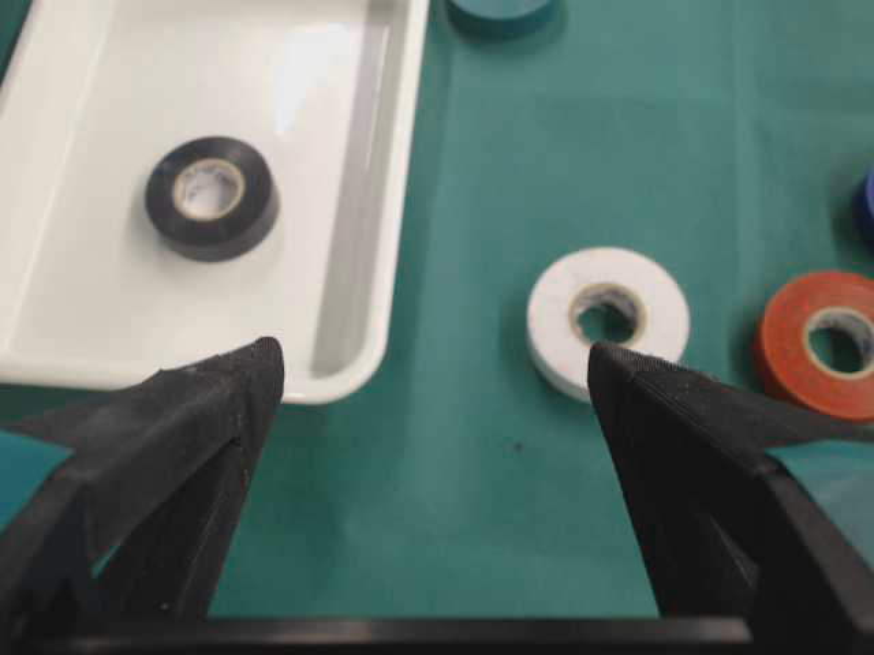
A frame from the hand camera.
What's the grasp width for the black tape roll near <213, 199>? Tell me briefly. Something like 65 mm.
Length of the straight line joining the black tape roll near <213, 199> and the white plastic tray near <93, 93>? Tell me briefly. Close to 116 mm.
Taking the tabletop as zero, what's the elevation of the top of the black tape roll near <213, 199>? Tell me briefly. Its top is 24 mm up.
